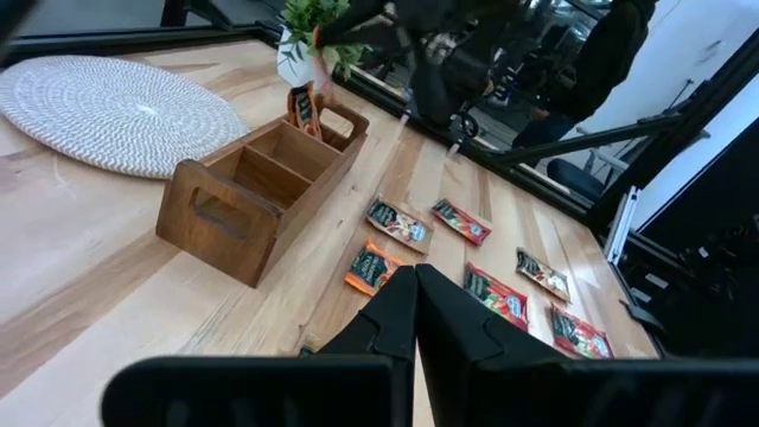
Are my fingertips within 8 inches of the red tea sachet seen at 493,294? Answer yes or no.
no
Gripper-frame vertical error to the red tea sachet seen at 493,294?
It's 15.4 centimetres down in the gripper's frame.
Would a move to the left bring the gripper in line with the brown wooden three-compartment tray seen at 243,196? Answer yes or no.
yes
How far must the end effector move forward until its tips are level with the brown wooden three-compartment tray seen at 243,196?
I'd say 12.8 centimetres.
